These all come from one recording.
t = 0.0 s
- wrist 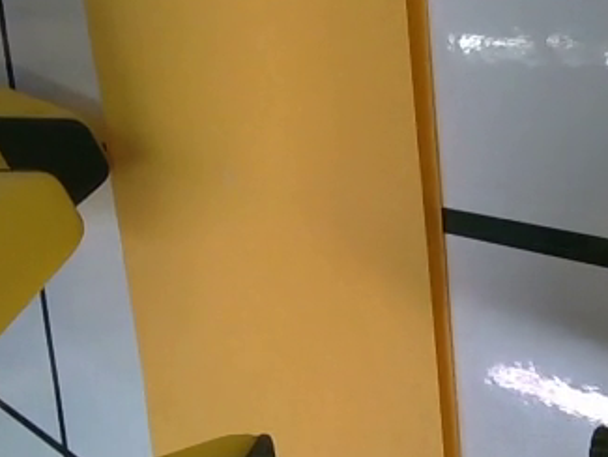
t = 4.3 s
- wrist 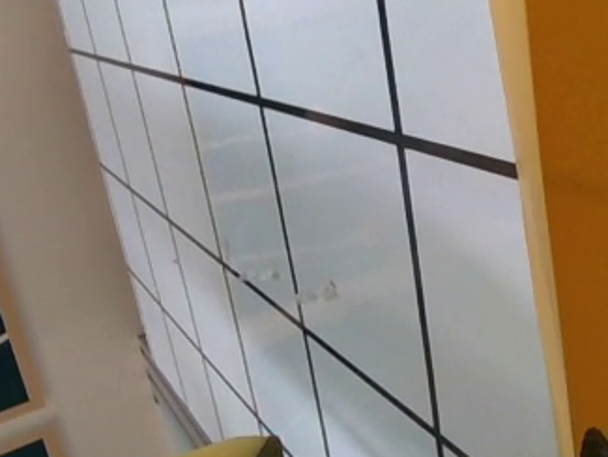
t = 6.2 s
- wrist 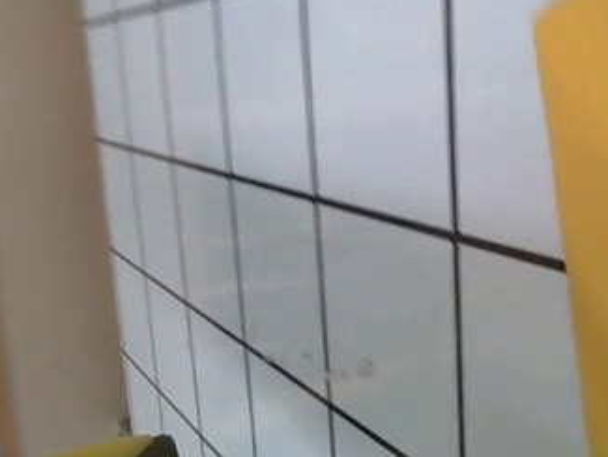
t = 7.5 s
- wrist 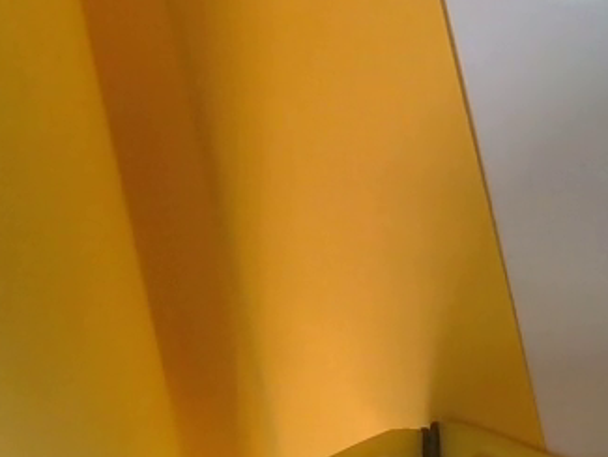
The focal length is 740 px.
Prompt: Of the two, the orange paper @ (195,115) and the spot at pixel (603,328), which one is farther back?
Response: orange paper @ (195,115)

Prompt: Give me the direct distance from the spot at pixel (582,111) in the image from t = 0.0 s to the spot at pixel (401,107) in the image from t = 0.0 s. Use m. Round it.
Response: 0.03

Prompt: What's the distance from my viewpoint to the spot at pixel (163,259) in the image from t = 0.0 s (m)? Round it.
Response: 0.17

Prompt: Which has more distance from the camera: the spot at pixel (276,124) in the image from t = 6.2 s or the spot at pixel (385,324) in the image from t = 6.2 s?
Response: spot at pixel (276,124) in the image from t = 6.2 s

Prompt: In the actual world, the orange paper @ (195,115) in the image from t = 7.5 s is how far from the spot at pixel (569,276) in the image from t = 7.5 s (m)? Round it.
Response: 0.06

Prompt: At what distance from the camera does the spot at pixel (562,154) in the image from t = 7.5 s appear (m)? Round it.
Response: 0.06

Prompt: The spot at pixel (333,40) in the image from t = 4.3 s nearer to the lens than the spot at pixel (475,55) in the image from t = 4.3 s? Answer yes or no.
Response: no

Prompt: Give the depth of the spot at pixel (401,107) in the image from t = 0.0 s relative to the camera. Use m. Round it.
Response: 0.11

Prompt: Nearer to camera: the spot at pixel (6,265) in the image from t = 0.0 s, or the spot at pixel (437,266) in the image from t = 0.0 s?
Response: spot at pixel (437,266) in the image from t = 0.0 s

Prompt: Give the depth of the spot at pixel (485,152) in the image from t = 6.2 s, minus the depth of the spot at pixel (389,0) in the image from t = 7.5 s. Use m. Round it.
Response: 0.16

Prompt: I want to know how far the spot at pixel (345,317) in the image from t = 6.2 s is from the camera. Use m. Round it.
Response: 0.33

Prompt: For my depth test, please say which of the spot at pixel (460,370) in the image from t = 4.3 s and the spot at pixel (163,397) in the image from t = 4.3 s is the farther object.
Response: spot at pixel (163,397) in the image from t = 4.3 s

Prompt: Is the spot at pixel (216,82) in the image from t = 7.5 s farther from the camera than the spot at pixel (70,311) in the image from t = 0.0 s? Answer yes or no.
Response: no

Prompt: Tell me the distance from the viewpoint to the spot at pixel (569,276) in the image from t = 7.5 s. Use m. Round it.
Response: 0.07

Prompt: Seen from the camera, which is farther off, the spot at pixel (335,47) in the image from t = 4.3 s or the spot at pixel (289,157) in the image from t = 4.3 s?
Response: spot at pixel (289,157) in the image from t = 4.3 s

